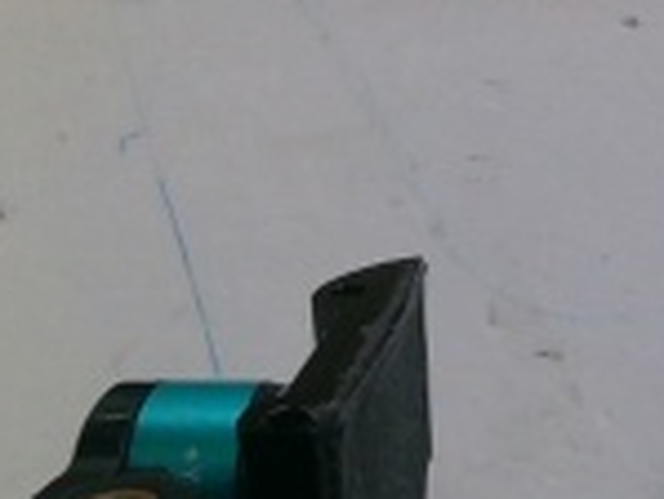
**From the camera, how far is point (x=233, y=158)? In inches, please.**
approximately 9.5 in

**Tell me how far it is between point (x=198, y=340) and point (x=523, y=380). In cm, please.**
approximately 6.3 cm

